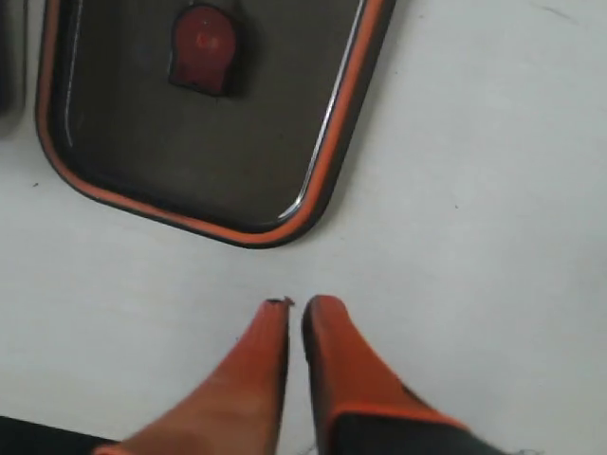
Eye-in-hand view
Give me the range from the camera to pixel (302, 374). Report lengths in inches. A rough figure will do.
11 in
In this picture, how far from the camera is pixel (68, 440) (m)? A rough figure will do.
0.31 m
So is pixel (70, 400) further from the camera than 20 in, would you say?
no
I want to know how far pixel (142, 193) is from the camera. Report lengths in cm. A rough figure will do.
25 cm
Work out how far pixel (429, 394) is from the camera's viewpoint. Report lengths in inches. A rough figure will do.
10 in
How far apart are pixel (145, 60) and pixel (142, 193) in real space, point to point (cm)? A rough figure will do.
7 cm
